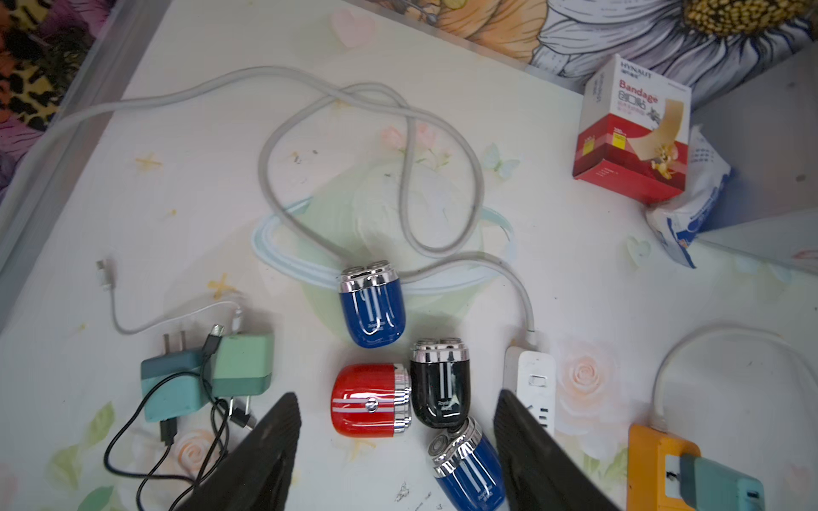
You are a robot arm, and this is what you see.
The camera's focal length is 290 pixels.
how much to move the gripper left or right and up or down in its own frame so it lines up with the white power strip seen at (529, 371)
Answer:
Right: 12.4cm, down: 13.6cm.
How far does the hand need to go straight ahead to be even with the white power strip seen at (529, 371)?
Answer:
13.3cm.
